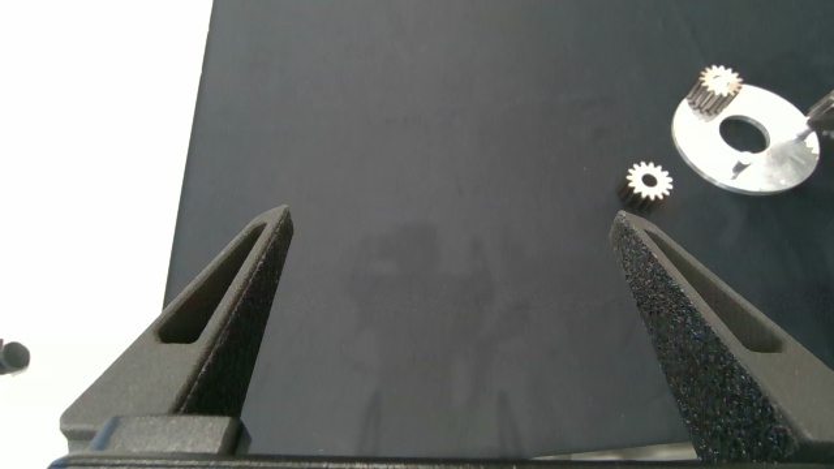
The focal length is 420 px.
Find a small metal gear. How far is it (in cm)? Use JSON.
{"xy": [647, 184], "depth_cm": 41.3}
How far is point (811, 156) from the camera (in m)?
0.425
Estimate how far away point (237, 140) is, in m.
0.477
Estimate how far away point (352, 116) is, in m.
0.485
